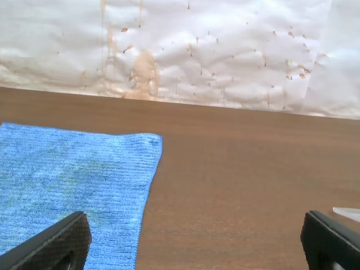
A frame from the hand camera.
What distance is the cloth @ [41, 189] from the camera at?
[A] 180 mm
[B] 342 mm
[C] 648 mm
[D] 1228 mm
B

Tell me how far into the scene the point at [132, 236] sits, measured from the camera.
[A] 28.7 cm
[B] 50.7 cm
A

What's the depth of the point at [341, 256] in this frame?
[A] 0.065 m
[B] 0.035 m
A

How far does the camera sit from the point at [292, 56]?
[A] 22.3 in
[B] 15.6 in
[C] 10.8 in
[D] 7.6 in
A

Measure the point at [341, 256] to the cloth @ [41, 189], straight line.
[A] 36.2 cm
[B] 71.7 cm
A

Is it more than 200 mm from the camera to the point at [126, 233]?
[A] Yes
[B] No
A

